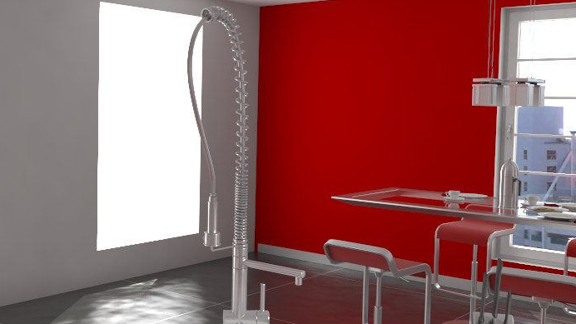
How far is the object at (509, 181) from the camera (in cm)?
420.2
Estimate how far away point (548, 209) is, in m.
4.058
